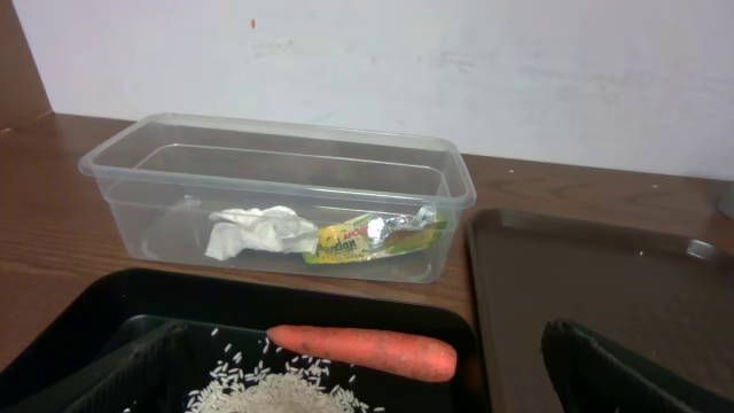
Taking depth into account, the large dark brown serving tray @ (x=596, y=288) and the crumpled wrapper @ (x=373, y=234) are 237 mm apart.
The true length of the orange carrot, not its pixel size, is 139 mm.
Between the large dark brown serving tray @ (x=596, y=288) and the crumpled wrapper, the one closer to the camera is the crumpled wrapper.
Edge to edge, the orange carrot spans 24 mm.
